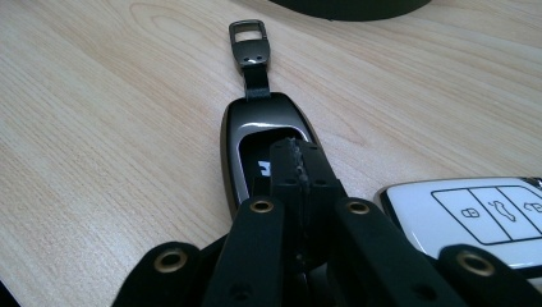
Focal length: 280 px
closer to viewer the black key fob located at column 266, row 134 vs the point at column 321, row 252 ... The point at column 321, row 252
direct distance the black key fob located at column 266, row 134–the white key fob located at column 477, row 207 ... 78mm
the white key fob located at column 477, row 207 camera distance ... 95mm
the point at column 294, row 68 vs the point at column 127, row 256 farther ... The point at column 294, row 68
